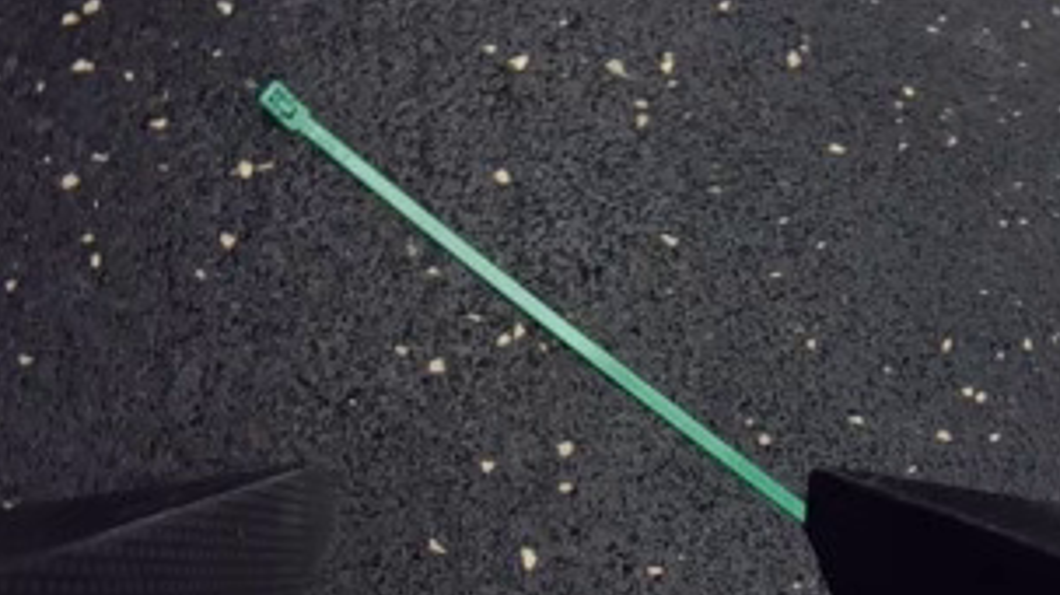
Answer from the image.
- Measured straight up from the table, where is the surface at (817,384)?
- Approx. 0 millimetres
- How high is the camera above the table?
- Approx. 220 millimetres
